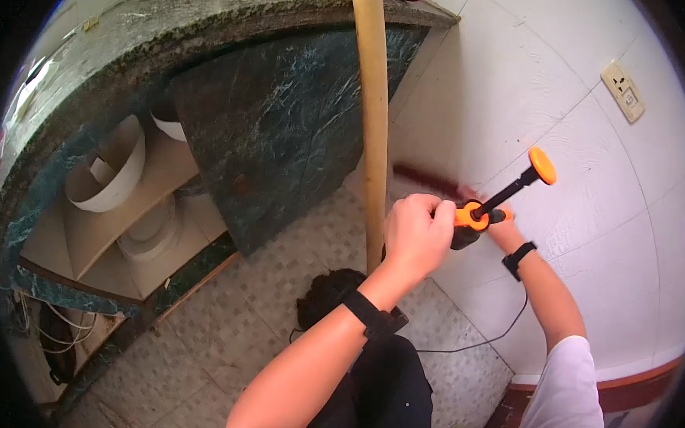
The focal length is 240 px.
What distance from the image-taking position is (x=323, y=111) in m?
0.376

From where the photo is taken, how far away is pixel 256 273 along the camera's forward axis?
2.465ft

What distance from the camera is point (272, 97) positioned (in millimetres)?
262

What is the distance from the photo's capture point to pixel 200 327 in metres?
0.623

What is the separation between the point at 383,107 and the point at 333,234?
2.230 feet

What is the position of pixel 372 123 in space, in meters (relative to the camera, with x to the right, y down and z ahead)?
(0.035, -0.107, 0.263)

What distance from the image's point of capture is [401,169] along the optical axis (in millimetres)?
655

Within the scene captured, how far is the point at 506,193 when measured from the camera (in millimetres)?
222

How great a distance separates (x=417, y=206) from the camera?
259 mm

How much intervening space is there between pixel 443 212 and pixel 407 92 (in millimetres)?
435

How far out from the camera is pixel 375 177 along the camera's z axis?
31.8cm

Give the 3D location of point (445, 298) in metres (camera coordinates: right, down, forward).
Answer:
(0.435, 0.351, 0.879)

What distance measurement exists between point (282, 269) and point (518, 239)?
2.313ft

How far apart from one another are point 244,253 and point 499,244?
63.9cm

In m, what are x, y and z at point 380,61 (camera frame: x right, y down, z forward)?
(0.039, -0.163, 0.211)

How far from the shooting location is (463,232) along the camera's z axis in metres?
0.279

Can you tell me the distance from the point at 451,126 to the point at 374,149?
1.111 ft
